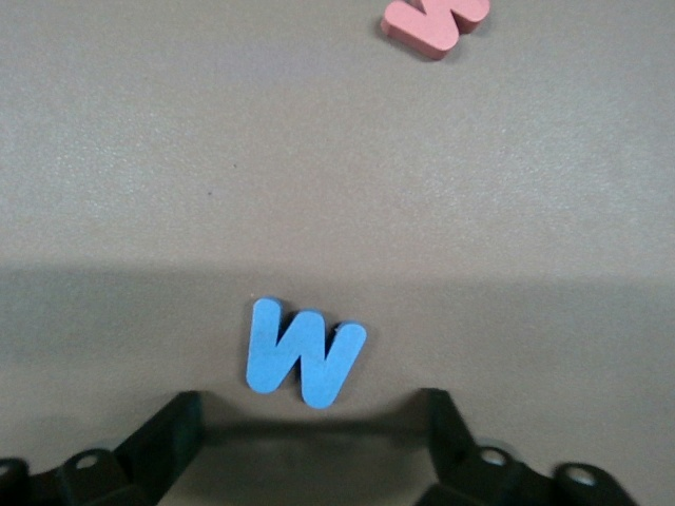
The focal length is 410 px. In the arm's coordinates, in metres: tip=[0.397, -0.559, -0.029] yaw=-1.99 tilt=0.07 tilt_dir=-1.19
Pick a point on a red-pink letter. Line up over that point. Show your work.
Red-pink letter: at (429, 25)
Where the gripper would land: (315, 411)
Gap right in the image ≈ 0.041 m
Gap up in the image ≈ 0.137 m
Image right, in the arm's axes = (cos(yaw), sin(yaw)) = (cos(-1.99), sin(-1.99)) = (-0.407, -0.913)
Image up, in the arm's axes = (-sin(yaw), cos(yaw)) = (0.913, -0.407)
Move = gap right × image right + gap up × image up = 0.041 × (-0.407, -0.913) + 0.137 × (0.913, -0.407) = (0.108, -0.093) m
Goal = tip + move = (0.397, -0.559) + (0.108, -0.093) = (0.505, -0.652) m
Distance to move = √(0.108² + (-0.093)²) = 0.143 m
Lined up before moving (within 0.02 m)? 0.143 ≥ 0.02, so no
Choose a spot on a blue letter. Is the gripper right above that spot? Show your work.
Blue letter: at (272, 355)
Where the gripper would land: (315, 411)
Gap right in the image ≈ -0.013 m
Gap up in the image ≈ 0.031 m
Image right, in the arm's axes = (cos(yaw), sin(yaw)) = (cos(-1.99), sin(-1.99)) = (-0.407, -0.913)
Image up, in the arm's axes = (-sin(yaw), cos(yaw)) = (0.913, -0.407)
Move = gap right × image right + gap up × image up = -0.013 × (-0.407, -0.913) + 0.031 × (0.913, -0.407) = (0.034, -0.001) m
Goal = tip + move = (0.397, -0.559) + (0.034, -0.001) = (0.431, -0.560) m
Distance to move = √(0.034² + (-0.001)²) = 0.034 m
Lined up (within 0.02 m)? 0.034 ≥ 0.02, so no
